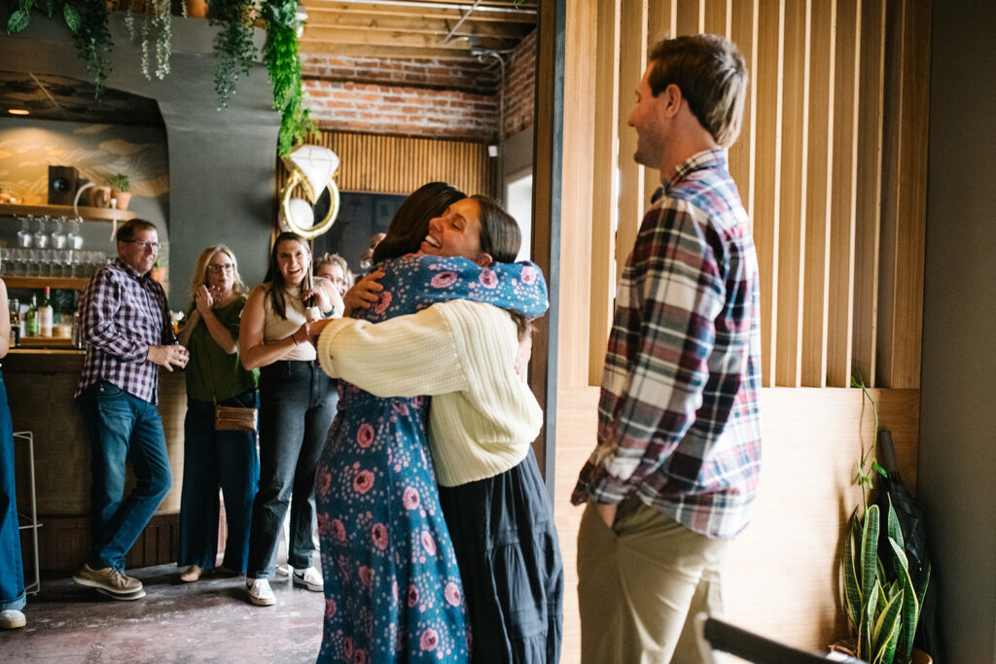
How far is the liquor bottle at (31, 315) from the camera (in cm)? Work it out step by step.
Edge pixels: (32, 293), (35, 336)
Physical span ≈ 37.8 cm
Apparent span = √((35 − 32)² + (336 − 293)²) = 43 px
Focal length ≈ 850 px
Distance = focal length × physical span / apparent span = 850 × 37.8 / 43 = 747.2 cm
